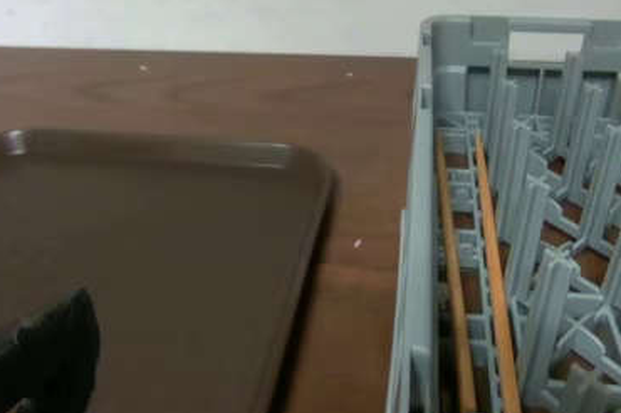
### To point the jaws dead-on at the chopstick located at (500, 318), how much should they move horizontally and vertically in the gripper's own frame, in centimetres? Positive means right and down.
(6.4, 13.2)

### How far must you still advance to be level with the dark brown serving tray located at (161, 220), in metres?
0.242

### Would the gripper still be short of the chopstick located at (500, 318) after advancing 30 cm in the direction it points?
no

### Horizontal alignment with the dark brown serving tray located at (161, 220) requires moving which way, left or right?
left

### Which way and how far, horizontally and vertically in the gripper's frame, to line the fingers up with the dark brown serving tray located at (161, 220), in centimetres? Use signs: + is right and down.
(-14.8, 13.8)

